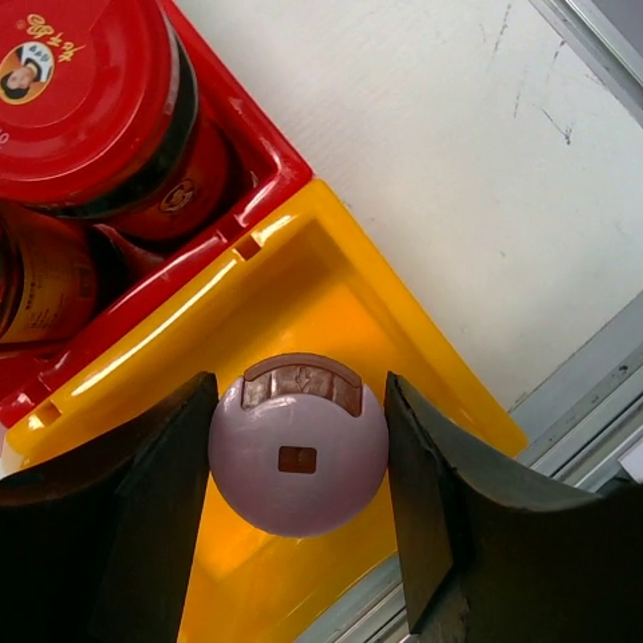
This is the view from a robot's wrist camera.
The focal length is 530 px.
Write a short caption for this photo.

A gripper holds a pale pink-purple object above a yellow bin.

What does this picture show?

Dark gripper fingers hold a rounded pinkish object over a yellow bin, next to a red bin with red-lidded jars on a pale surface.

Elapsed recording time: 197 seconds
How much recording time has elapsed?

197 seconds

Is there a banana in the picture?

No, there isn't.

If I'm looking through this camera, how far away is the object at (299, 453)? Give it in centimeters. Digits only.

12.7

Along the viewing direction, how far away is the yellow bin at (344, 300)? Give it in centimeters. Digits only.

25.5

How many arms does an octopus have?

Eight arms

